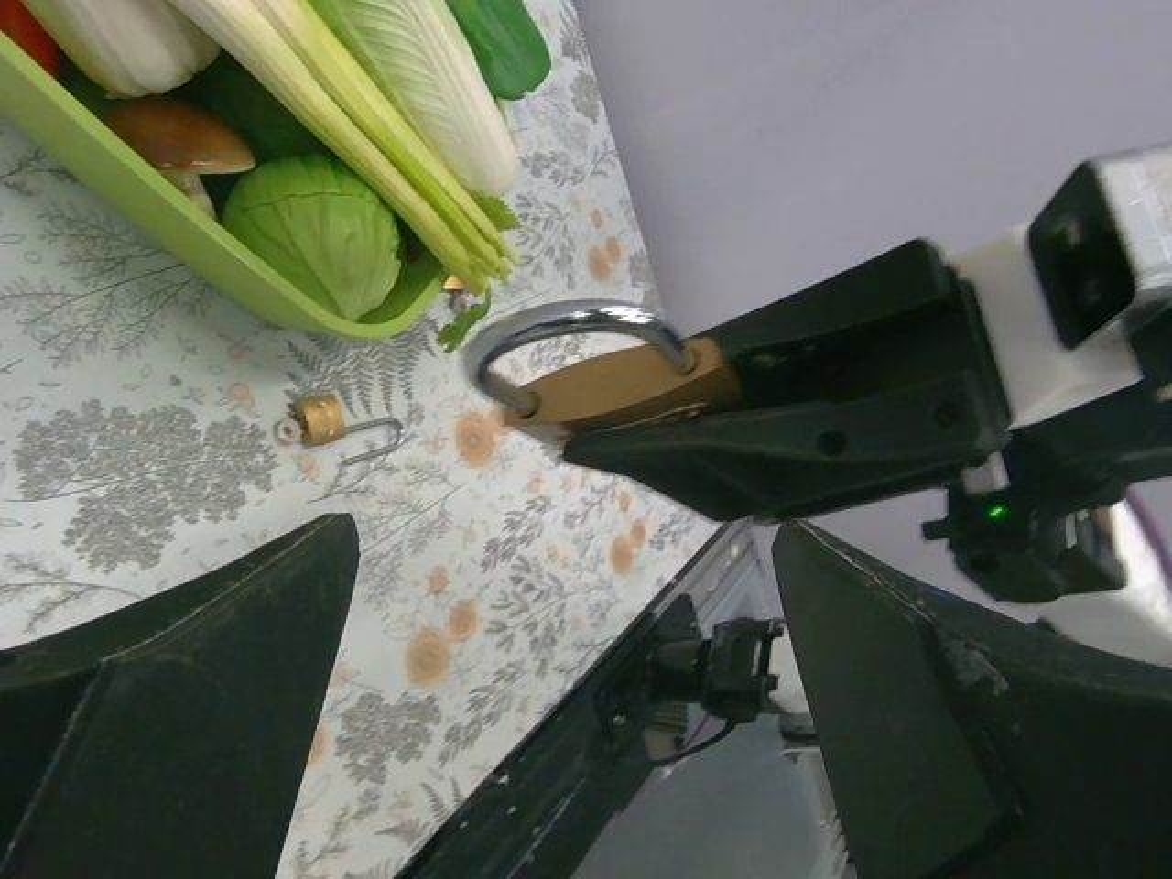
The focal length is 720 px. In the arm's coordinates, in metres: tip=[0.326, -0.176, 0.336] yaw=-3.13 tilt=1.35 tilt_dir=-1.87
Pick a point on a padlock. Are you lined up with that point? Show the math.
Padlock: at (672, 376)
Going straight down, the gripper lands at: (30, 608)
Error right in the picture: about 0.046 m
Error up in the picture: about 0.050 m
Picture right, in the arm's axes = (cos(yaw), sin(yaw)) = (cos(-3.13), sin(-3.13)) = (-1.000, -0.012)
Picture up, in the arm's axes = (-sin(yaw), cos(yaw)) = (0.012, -1.000)
Move = error right * picture right + error up * picture up = 0.046 * (-1.000, -0.012) + 0.050 * (0.012, -1.000) = (-0.045, -0.051) m
Target = tip + move = (0.326, -0.176) + (-0.045, -0.051) = (0.281, -0.227) m
Length of the move = sqrt((-0.045)^2 + (-0.051)^2) = 0.068 m
Lined up (within 0.02 m)? 0.068 >= 0.02, so no
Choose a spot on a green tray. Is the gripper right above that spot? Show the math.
Green tray: at (33, 99)
Going straight down, the gripper lands at: (30, 608)
Error right in the picture: about -0.063 m
Error up in the picture: about 0.207 m
Picture right, in the arm's axes = (cos(yaw), sin(yaw)) = (cos(-3.13), sin(-3.13)) = (-1.000, -0.012)
Picture up, in the arm's axes = (-sin(yaw), cos(yaw)) = (0.012, -1.000)
Move = error right * picture right + error up * picture up = -0.063 * (-1.000, -0.012) + 0.207 * (0.012, -1.000) = (0.065, -0.206) m
Target = tip + move = (0.326, -0.176) + (0.065, -0.206) = (0.391, -0.382) m
Length of the move = sqrt(0.065^2 + (-0.206)^2) = 0.216 m
Lined up (within 0.02 m)? 0.216 >= 0.02, so no
